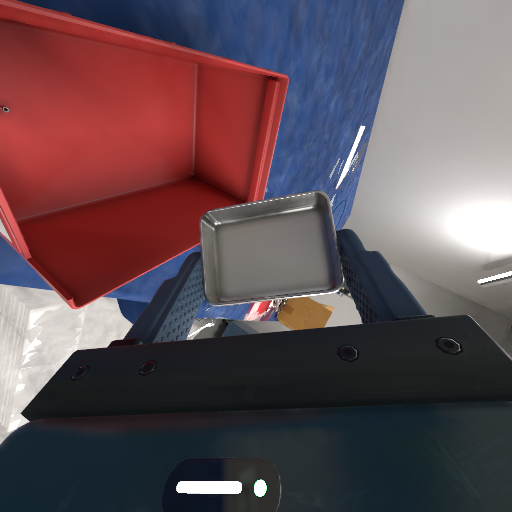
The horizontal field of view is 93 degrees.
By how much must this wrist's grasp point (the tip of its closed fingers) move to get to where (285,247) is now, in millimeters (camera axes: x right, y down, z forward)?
(11, -5, 6)

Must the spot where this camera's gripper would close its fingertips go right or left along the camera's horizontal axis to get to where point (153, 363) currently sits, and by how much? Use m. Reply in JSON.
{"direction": "left", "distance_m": 0.035}

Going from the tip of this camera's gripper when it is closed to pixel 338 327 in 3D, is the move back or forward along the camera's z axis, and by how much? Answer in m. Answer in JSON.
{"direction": "back", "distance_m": 0.090}

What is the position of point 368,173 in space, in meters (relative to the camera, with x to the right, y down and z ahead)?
(0.821, -0.602, 1.774)

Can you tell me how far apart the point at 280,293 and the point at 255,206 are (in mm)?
57

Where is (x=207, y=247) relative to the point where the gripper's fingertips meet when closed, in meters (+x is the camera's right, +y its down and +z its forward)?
(-0.039, -0.005, 0.003)

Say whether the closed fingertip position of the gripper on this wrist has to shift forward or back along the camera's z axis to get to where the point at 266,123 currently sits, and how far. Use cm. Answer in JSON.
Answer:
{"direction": "forward", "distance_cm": 11.3}

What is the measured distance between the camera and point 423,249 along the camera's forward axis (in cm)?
234.8

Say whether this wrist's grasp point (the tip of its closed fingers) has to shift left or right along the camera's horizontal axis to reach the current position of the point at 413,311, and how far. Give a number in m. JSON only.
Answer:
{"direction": "right", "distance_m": 0.042}

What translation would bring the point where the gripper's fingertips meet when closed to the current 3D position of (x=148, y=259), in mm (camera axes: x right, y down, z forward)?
(-100, 4, 56)

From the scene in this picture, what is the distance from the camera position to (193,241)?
0.24 m

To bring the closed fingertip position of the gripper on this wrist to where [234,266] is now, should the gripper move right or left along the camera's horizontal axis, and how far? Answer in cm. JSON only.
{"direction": "left", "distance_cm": 2.3}

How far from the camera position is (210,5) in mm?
271

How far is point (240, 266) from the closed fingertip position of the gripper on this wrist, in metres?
0.02

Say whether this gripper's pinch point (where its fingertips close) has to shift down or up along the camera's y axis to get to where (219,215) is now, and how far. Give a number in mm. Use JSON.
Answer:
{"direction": "up", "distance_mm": 26}

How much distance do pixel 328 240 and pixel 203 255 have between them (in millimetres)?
78

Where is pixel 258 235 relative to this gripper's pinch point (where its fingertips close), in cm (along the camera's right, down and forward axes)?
(-0.6, -1.3, 1.1)

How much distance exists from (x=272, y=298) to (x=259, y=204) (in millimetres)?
57

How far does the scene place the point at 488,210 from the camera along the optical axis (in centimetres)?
148.6

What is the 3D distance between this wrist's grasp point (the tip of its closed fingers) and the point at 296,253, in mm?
18
